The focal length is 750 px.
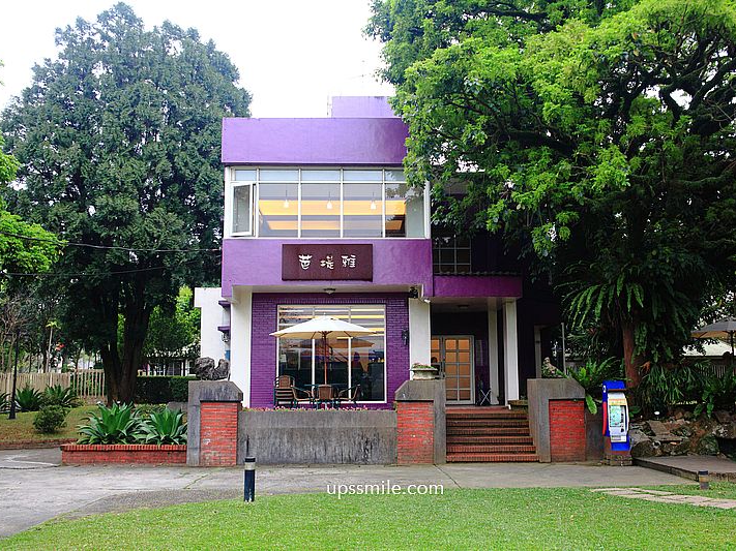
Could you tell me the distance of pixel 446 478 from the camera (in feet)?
39.1

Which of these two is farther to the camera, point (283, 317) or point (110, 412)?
point (283, 317)

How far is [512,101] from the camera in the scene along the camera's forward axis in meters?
14.4

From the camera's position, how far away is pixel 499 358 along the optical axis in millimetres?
20408

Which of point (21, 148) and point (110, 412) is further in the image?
point (21, 148)

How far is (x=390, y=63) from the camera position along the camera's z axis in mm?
17852

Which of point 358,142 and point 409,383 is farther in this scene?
point 358,142

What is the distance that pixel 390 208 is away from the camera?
723 inches

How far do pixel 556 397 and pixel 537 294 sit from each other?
259 inches

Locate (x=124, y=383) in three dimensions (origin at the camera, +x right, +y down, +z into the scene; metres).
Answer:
(-9.26, 4.10, 28.84)

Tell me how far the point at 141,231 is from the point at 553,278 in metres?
13.7

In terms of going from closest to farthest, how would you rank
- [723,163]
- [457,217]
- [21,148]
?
[723,163]
[457,217]
[21,148]

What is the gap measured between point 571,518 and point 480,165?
30.3 ft

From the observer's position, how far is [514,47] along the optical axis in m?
14.0

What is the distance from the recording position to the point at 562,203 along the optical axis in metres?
15.1

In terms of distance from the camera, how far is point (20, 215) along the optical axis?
77.2 ft

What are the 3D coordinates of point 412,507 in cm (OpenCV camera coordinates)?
(53, 275, 890)

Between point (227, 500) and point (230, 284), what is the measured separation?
866cm

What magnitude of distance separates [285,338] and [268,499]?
9220 millimetres

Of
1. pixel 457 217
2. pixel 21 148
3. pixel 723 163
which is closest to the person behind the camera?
pixel 723 163

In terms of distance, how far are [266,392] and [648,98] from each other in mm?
10761

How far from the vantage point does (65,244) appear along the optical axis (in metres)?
21.6

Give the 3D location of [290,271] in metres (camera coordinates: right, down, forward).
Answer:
(-1.82, -0.10, 17.72)
